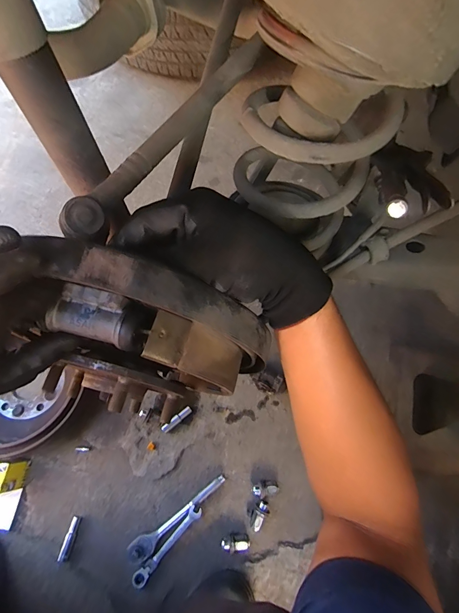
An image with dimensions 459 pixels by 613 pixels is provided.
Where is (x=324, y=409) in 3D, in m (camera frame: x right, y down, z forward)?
(0.078, 0.084, 0.275)

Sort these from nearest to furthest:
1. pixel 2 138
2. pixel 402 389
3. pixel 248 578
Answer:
pixel 248 578 < pixel 402 389 < pixel 2 138

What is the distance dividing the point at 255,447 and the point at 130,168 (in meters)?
0.535

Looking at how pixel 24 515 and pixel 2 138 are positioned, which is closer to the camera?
pixel 24 515

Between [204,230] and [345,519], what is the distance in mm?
254

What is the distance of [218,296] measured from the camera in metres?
0.247

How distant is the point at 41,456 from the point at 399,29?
2.478ft

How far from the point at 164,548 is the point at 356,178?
2.062ft

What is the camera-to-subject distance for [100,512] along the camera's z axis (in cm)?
59.9

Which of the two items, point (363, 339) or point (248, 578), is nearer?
point (248, 578)

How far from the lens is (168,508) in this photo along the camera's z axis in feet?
1.953

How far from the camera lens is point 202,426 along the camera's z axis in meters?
0.653

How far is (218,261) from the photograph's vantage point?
9.35 inches

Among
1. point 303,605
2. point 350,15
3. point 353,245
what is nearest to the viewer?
point 350,15

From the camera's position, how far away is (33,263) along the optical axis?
21.1 centimetres

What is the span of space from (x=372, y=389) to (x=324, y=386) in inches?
1.55

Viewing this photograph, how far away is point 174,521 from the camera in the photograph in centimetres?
58.1

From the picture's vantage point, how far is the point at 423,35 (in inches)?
6.98

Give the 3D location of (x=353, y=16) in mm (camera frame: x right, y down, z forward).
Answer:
(64, -149, 174)

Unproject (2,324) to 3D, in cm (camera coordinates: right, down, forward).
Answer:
(-14.7, 1.2, 21.8)

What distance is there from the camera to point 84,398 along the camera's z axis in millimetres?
665

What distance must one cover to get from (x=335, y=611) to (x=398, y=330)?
64.0 centimetres

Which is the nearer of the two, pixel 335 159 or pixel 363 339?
pixel 335 159
